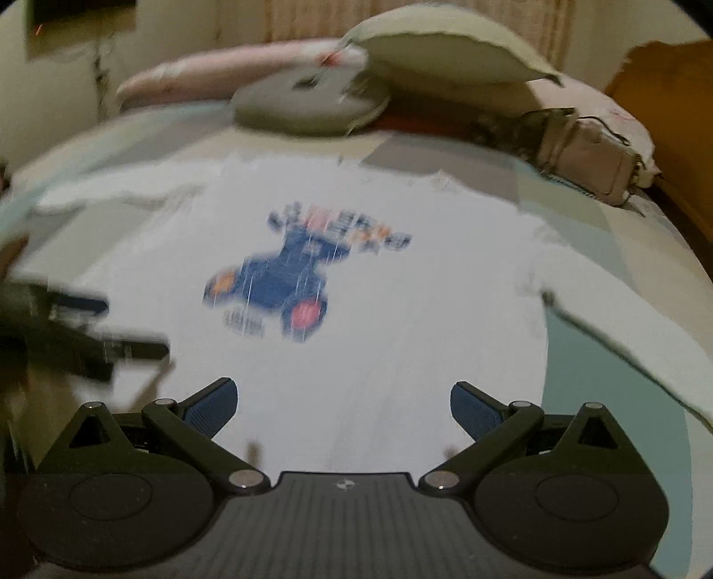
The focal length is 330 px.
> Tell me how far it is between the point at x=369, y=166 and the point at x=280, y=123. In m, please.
around 0.242 m
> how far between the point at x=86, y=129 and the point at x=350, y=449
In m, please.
around 2.062 m
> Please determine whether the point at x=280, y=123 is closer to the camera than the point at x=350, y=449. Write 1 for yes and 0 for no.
0
